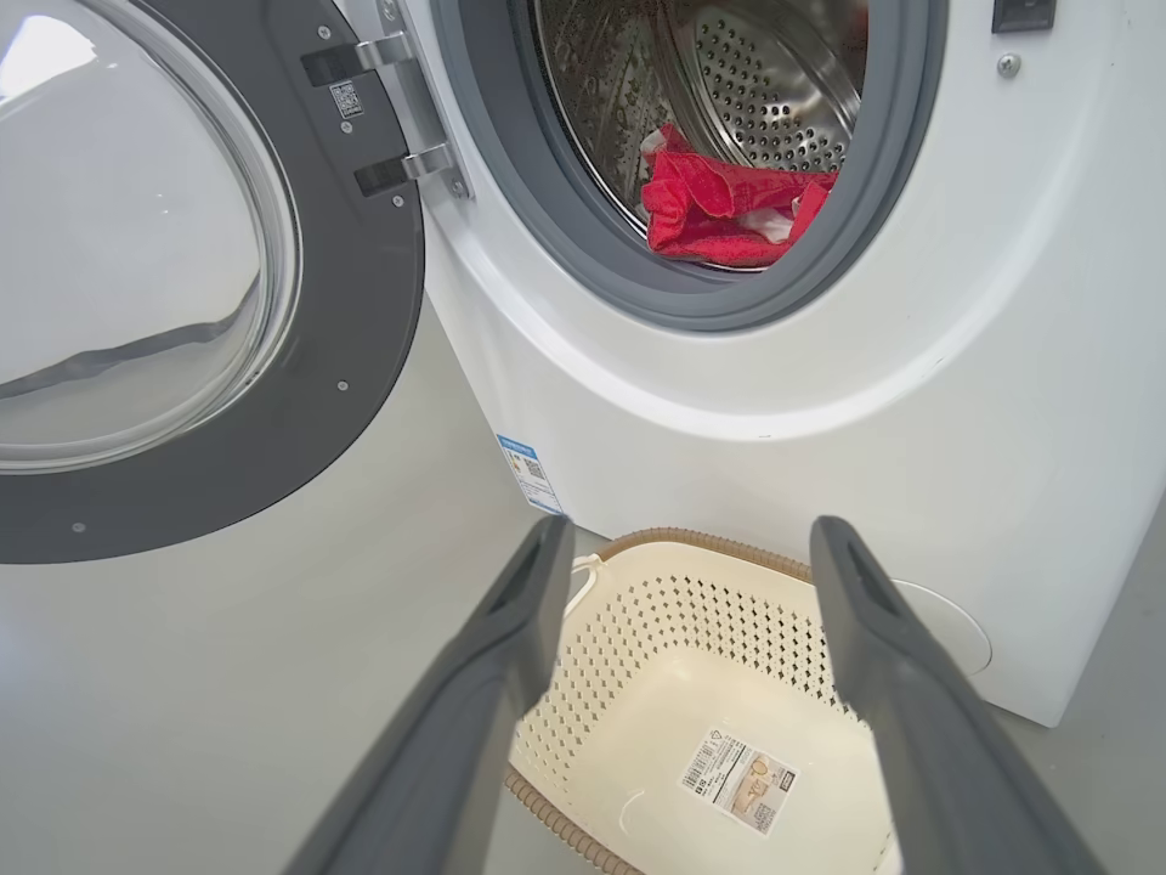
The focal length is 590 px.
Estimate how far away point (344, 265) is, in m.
0.42
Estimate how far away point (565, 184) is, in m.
0.43
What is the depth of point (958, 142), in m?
0.24
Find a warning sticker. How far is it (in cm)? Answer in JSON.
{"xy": [740, 779], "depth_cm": 42.2}
